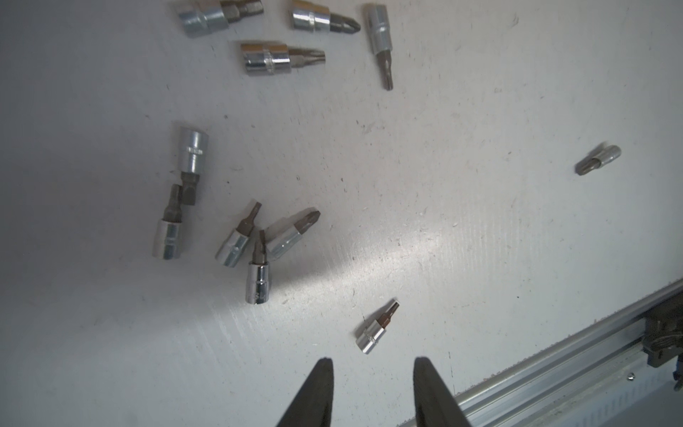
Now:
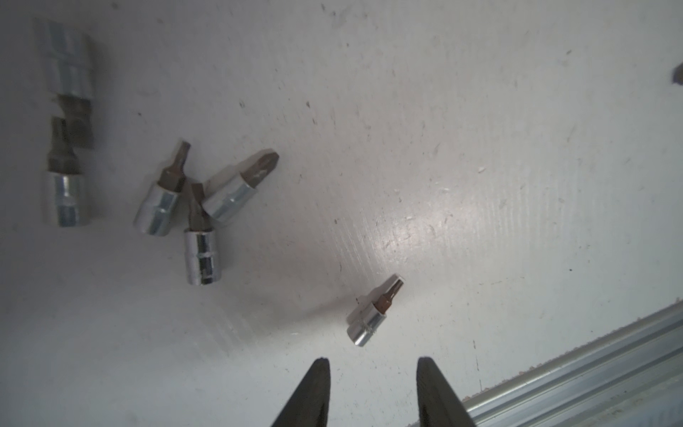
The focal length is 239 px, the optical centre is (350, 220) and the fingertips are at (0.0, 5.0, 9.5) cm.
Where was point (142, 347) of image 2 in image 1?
[196, 354]
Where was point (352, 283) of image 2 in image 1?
[361, 304]
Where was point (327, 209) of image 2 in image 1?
[348, 249]
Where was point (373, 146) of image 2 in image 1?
[383, 207]
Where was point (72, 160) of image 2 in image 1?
[179, 213]
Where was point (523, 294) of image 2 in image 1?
[485, 315]
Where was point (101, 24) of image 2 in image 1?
[214, 127]
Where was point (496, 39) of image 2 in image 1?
[464, 144]
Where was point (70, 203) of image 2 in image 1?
[173, 243]
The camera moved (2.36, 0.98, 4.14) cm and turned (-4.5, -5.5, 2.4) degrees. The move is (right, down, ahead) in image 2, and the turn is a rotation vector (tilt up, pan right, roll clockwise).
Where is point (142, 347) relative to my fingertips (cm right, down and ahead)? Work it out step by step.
Same point in image 1: (196, 354)
Lens distortion: small
Without the rotation = (196, 354) rotated by (4.5, 5.5, -2.4) degrees = (237, 329)
Disparity in x = 237 - 142 = 95 px
Pixels from centre = 237 - 350 = -113 px
Depth = (focal length * move right - pixels from centre * move ahead) / disparity = (239 * 2.36 - (-113) * 4.14) / 95 = (564.04 - (-467.82)) / 95 = 1031.86 / 95 = 10.9 cm
Right of the camera: about -9.6 cm
Down from the camera: about 5.5 cm
From the fingertips = (right, down, depth) - fingertips = (-9.6, 5.5, 10.9) - (0.0, 5.0, 9.5) = (-9.6, 0.5, 1.4) cm
Between the fingers? no
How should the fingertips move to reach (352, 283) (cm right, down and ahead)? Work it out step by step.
Same point in image 1: (361, 304)
Lens distortion: small
Without the rotation = (361, 304) rotated by (4.5, 5.5, -2.4) degrees = (387, 283)
Disparity in x = 387 - 352 = 35 px
Pixels from centre = 387 - 350 = 37 px
Depth = (focal length * move right - pixels from centre * move ahead) / disparity = (239 * 2.36 - 37 * 4.14) / 35 = (564.04 - 153.18) / 35 = 410.86 / 35 = 11.7 cm
Right of the camera: about 0.1 cm
Down from the camera: about 2.9 cm
From the fingertips = (right, down, depth) - fingertips = (0.1, 2.9, 11.7) - (0.0, 5.0, 9.5) = (0.1, -2.1, 2.2) cm
Between the fingers? no
